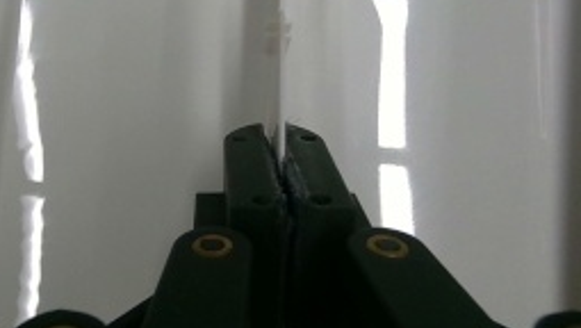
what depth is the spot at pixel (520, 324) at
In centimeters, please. Estimated at 20.0 cm.
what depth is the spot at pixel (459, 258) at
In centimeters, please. Close to 19.7 cm.
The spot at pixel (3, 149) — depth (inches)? Looks like 6.8 in.
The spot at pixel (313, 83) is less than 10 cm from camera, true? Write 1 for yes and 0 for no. 0
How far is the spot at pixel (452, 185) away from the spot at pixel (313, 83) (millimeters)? I get 66 mm.
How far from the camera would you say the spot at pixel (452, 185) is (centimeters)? Estimated at 19.8 cm.
